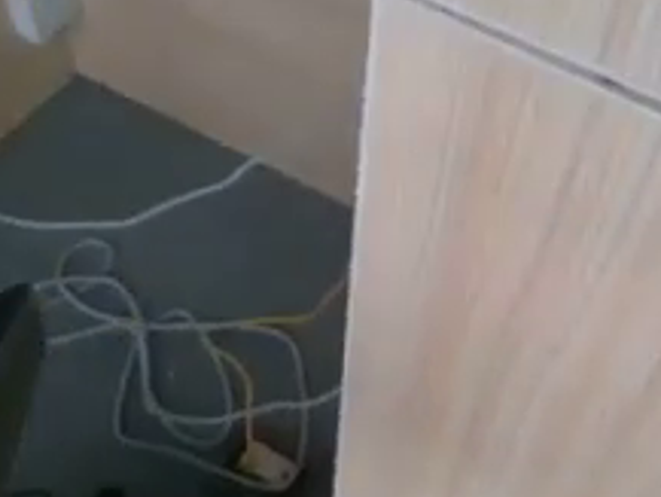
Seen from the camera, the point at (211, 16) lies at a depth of 124.3cm.
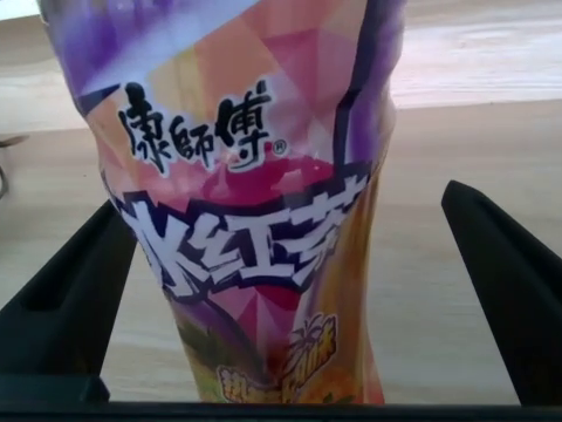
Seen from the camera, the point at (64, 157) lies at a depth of 46.7cm.
